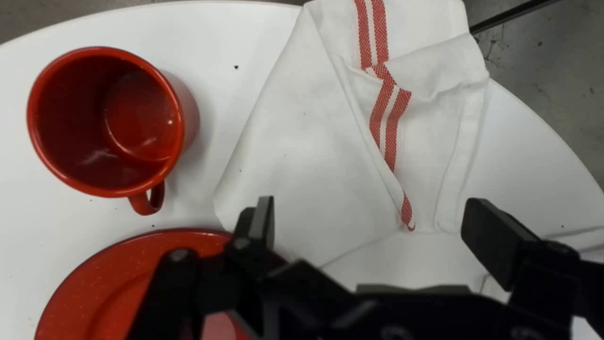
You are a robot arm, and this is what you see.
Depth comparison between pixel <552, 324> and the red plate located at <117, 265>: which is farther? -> the red plate located at <117, 265>
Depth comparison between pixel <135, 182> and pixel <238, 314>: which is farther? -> pixel <135, 182>
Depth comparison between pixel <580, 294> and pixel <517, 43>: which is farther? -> pixel <517, 43>
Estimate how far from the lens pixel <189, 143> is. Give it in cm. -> 26.7 cm, roughly.
